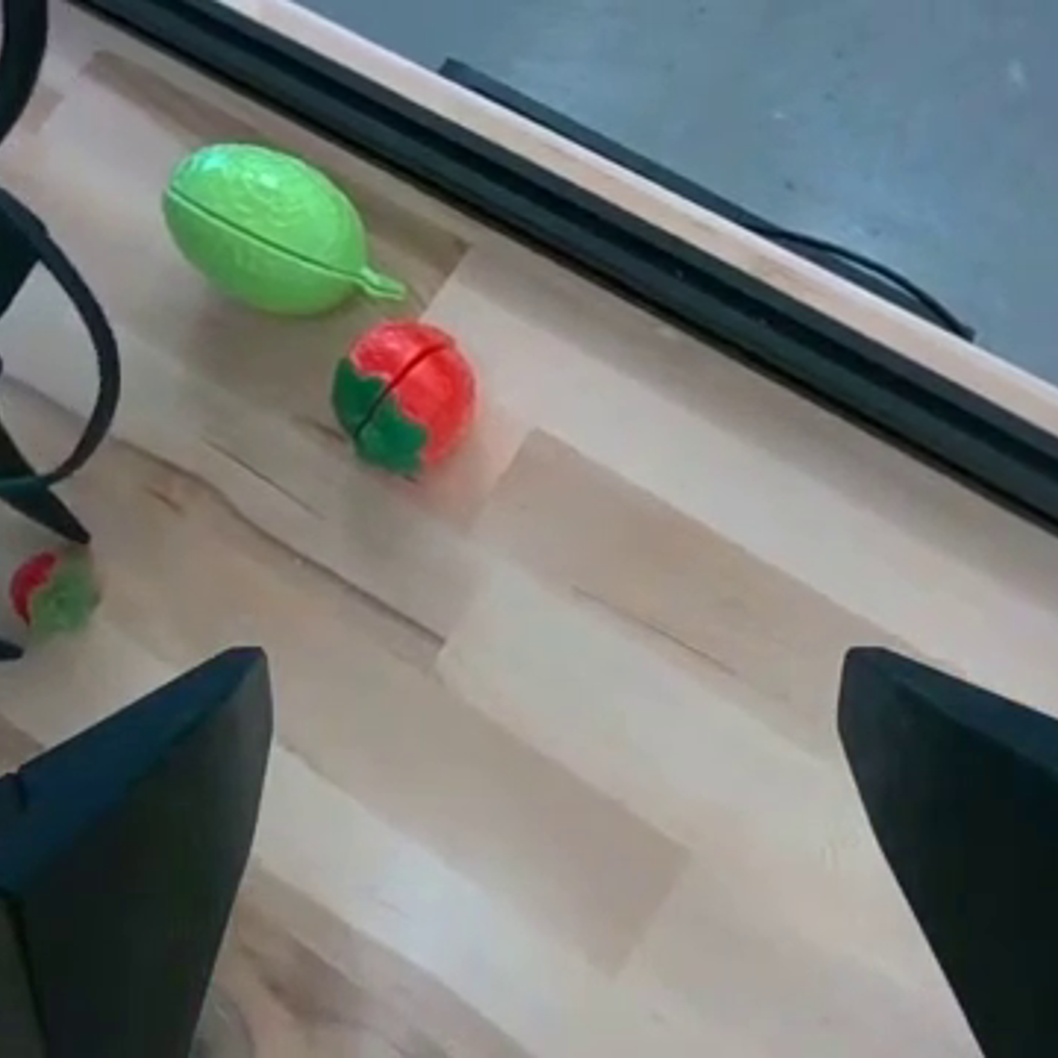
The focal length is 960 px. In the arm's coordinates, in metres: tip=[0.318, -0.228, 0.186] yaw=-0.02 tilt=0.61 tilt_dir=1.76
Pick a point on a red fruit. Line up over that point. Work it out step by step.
Red fruit: pixel (404, 395)
Where the gripper would land: (616, 734)
Error right in the picture ≈ -0.058 m
Error up in the picture ≈ 0.096 m
Picture right, in the arm's axes = (cos(yaw), sin(yaw)) = (cos(-0.02), sin(-0.02)) = (1.000, -0.020)
Picture up, in the arm's axes = (-sin(yaw), cos(yaw)) = (0.020, 1.000)
Move = error right × picture right + error up × picture up = -0.058 × (1.000, -0.020) + 0.096 × (0.020, 1.000) = (-0.056, 0.097) m
New position = tip + move = (0.318, -0.228) + (-0.056, 0.097) = (0.262, -0.131) m
Length of the move = √((-0.056)² + 0.097²) = 0.112 m
Already lined up (within 0.02 m)? 0.112 ≥ 0.02, so no
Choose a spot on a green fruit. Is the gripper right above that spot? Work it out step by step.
Green fruit: pixel (271, 227)
Where the gripper would land: (616, 734)
Error right in the picture ≈ -0.101 m
Error up in the picture ≈ 0.152 m
Picture right, in the arm's axes = (cos(yaw), sin(yaw)) = (cos(-0.02), sin(-0.02)) = (1.000, -0.020)
Picture up, in the arm's axes = (-sin(yaw), cos(yaw)) = (0.020, 1.000)
Move = error right × picture right + error up × picture up = -0.101 × (1.000, -0.020) + 0.152 × (0.020, 1.000) = (-0.098, 0.154) m
New position = tip + move = (0.318, -0.228) + (-0.098, 0.154) = (0.220, -0.074) m
Length of the move = √((-0.098)² + 0.154²) = 0.183 m
Lined up (within 0.02 m)? 0.183 ≥ 0.02, so no
